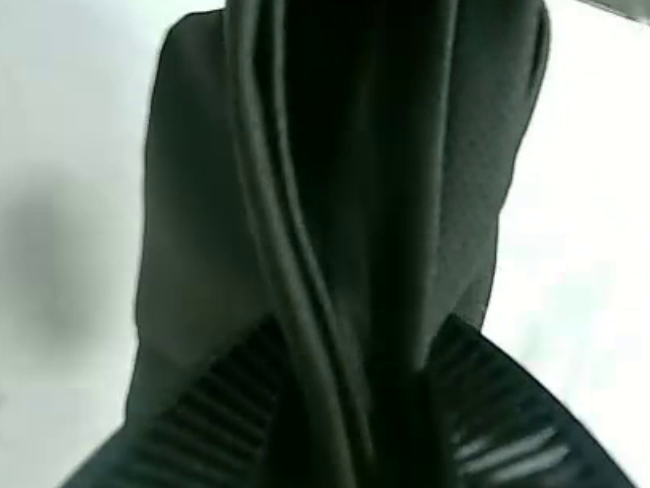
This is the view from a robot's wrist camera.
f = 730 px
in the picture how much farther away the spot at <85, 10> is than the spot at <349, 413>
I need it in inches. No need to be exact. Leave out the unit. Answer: 9
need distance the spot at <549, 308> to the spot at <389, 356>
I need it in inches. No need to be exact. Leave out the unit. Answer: 10
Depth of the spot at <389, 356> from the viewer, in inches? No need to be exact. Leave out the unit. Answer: 4
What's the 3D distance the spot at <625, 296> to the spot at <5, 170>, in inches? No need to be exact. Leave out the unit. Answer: 12
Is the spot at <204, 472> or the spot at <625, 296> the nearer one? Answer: spot at <204, 472>
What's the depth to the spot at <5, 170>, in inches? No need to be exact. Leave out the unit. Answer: 12
